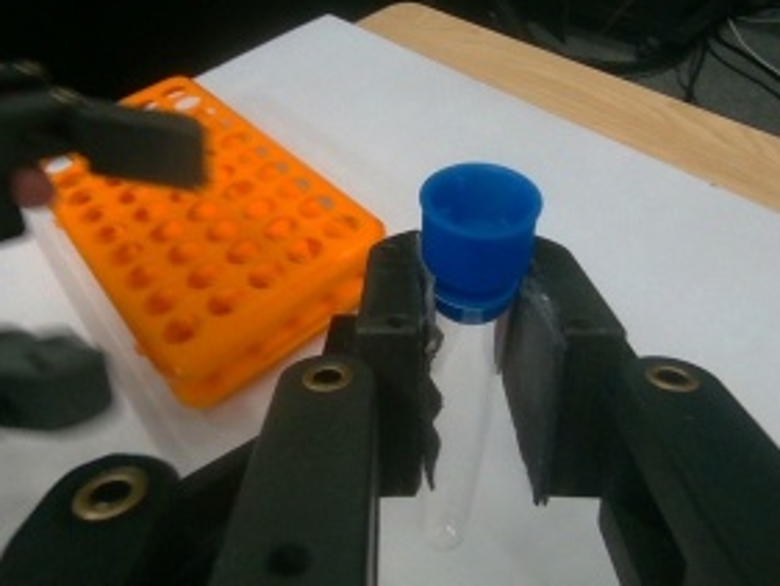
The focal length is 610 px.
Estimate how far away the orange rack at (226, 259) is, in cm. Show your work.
Actual size ≈ 12.3 cm
Edges: (115, 302), (295, 158)
Size in the image = √((295 - 115)² + (302 - 158)²) = 231 px
Depth = focal length · actual size / size in the image = 610 · 12.3 / 231 = 32.5 cm
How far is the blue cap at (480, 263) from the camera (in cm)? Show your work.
Actual size ≈ 2.2 cm
Edges: (480, 165), (480, 320)
Size in the image = 320 - 165 = 155 px
Depth = focal length · actual size / size in the image = 610 · 2.2 / 155 = 8.7 cm
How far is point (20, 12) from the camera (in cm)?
84.8
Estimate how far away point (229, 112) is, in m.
0.392
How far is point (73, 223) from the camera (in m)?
0.330
